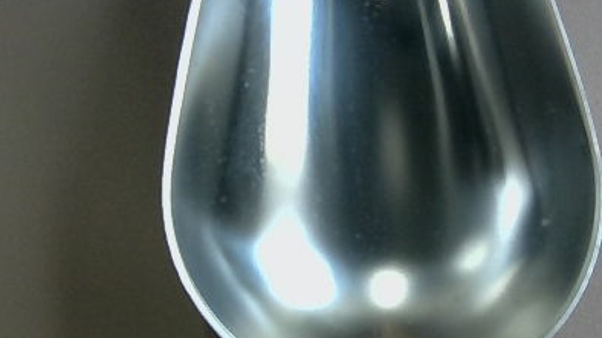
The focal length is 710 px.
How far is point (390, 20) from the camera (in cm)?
18.6
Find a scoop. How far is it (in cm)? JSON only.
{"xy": [385, 184], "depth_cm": 18.5}
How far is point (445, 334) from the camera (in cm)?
17.0
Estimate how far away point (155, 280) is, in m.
0.195
